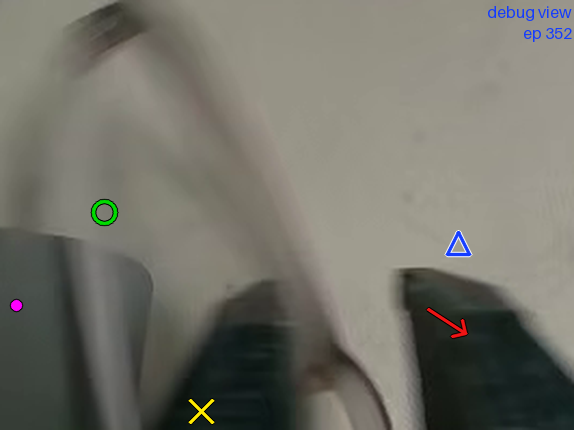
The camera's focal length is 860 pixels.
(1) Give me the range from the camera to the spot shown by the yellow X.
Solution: 0.076 metres
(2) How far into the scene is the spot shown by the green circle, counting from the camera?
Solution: 0.148 metres
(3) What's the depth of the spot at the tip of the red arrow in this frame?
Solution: 0.083 metres
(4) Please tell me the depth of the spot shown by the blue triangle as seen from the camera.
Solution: 0.141 metres
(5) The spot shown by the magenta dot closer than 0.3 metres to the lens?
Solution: Yep
